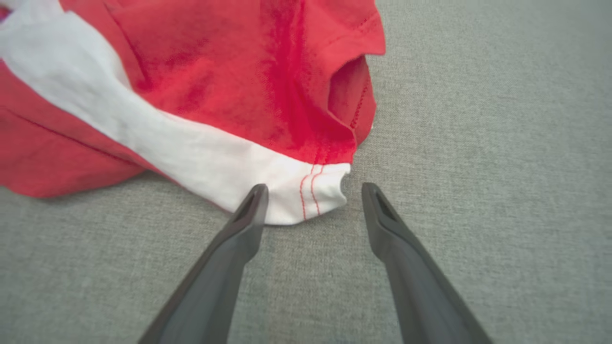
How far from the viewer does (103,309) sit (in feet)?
0.307

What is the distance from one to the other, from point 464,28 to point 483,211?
0.572 feet

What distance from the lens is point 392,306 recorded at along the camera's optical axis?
0.308 ft

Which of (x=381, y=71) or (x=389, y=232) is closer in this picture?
(x=389, y=232)

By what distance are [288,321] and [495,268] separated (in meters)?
0.092

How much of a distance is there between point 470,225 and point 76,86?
170 millimetres

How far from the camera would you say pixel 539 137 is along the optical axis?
5.30 inches

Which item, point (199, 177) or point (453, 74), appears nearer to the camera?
point (199, 177)

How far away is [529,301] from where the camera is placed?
0.094m

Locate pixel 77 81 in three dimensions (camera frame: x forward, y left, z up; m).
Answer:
(0.078, 0.079, 0.032)

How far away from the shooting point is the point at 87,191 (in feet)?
0.370

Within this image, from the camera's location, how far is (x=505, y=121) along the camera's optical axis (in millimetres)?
139

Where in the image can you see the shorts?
(214, 105)

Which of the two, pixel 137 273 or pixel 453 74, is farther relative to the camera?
pixel 453 74

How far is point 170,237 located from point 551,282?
0.171 metres

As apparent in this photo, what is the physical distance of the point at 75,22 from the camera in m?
0.078

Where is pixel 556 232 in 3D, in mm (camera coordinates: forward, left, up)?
(107, -122, -29)

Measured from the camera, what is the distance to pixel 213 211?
109 millimetres
